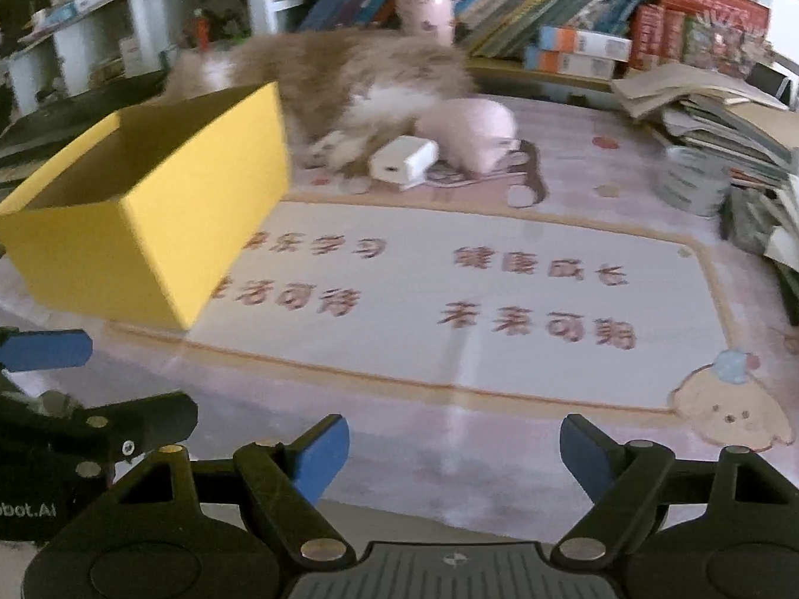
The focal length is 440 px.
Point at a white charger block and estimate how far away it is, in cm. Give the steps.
Pixel: (404, 160)
Opposite edges: (376, 151), (428, 169)
Span in pixels = sqrt((428 - 376)**2 + (169 - 151)**2) = 55 px
Real span ~ 5.3 cm
Distance = focal length * real span / span in pixels = 440 * 5.3 / 55 = 42.4 cm
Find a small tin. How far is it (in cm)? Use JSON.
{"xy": [694, 185], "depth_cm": 39.6}
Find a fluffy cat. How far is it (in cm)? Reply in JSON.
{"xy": [351, 73], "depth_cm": 46.4}
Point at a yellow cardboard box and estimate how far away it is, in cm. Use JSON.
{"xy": [144, 219], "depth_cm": 22.7}
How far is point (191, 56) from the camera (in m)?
0.446
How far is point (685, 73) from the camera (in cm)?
50.2
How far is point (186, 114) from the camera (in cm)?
37.3
